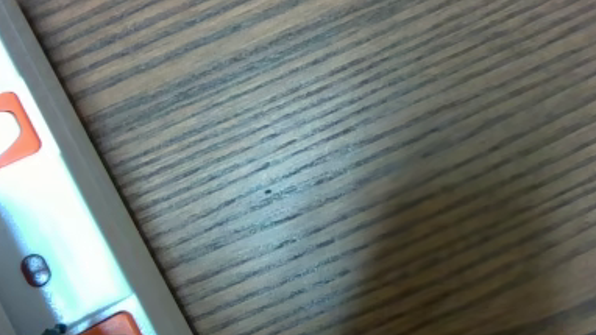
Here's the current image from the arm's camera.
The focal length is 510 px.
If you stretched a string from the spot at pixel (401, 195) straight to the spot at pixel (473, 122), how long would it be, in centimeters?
Estimated: 2.5 cm.

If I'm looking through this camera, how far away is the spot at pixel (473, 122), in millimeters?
I'd say 119 mm.

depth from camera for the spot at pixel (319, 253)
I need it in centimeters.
I'd estimate 12.1 cm.

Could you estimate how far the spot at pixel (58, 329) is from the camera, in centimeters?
The camera is 10.1 cm from the spot at pixel (58, 329).

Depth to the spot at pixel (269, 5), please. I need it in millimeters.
128 mm from the camera.

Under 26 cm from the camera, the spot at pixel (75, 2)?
Yes.

